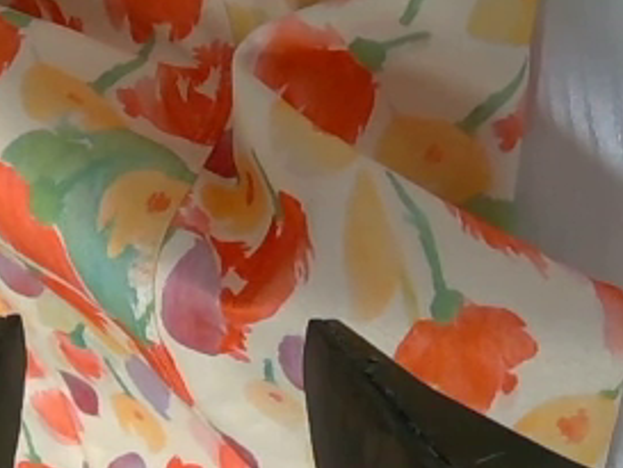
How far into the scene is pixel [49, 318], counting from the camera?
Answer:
Looks like 29.3 centimeters.
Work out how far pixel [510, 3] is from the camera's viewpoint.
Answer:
About 20.4 centimeters from the camera.
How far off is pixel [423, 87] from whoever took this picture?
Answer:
Depth: 21.9 centimeters.
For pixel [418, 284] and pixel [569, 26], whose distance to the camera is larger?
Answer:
pixel [569, 26]
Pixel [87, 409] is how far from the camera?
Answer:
33.6 centimeters or so.
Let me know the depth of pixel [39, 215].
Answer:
The camera is 20.5 centimeters from pixel [39, 215].
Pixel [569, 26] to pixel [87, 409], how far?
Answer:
Around 22.3 centimeters.
